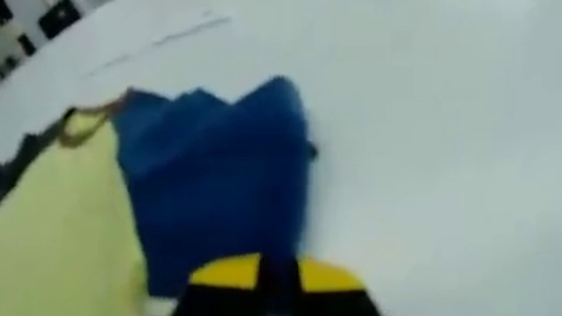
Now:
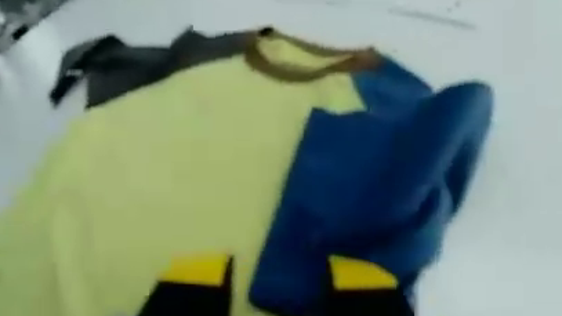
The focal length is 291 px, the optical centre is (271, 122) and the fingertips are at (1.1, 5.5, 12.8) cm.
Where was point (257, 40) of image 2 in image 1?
[64, 122]
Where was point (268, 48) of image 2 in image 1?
[69, 126]
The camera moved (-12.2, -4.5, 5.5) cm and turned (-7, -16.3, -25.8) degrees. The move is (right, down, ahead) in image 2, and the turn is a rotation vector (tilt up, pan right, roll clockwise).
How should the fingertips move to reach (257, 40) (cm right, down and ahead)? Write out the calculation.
Same point in image 1: (64, 122)
Lens distortion: too large to triangulate
Depth by eye ≈ 29.7 cm
Right of the camera ≈ -1.5 cm
Down from the camera ≈ -8.7 cm
From the fingertips = (right, down, depth) - fingertips = (-1.5, -8.7, 29.7) - (1.1, 5.5, 12.8) = (-2.6, -14.2, 16.9) cm
If I closed now, would that point be between the fingertips? no
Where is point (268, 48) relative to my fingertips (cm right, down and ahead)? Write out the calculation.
Same point in image 1: (69, 126)
Lens distortion: too large to triangulate
Depth by eye ≈ 28.3 cm
Right of the camera ≈ -0.3 cm
Down from the camera ≈ -7.4 cm
From the fingertips = (right, down, depth) - fingertips = (-0.3, -7.4, 28.3) - (1.1, 5.5, 12.8) = (-1.4, -12.9, 15.5) cm
If I closed now, would that point be between the fingertips? no
